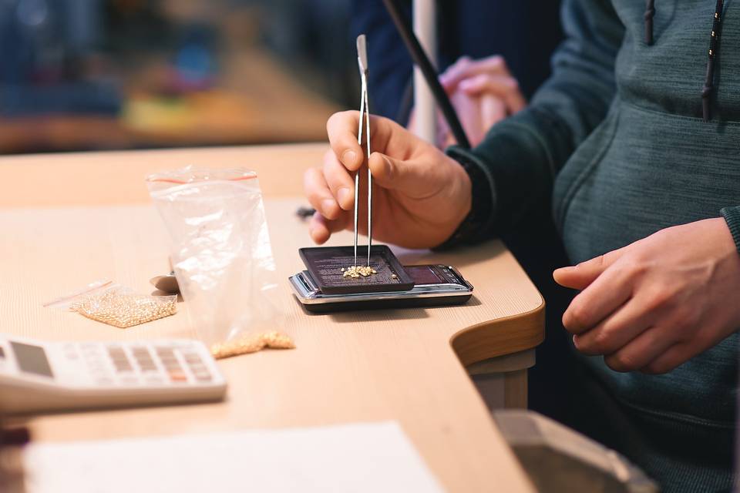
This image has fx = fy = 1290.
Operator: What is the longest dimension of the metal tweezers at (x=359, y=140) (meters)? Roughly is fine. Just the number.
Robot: 0.16
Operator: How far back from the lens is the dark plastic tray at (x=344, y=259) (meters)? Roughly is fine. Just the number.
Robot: 0.87
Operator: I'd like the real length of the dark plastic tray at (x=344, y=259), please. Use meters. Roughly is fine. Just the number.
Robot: 0.07
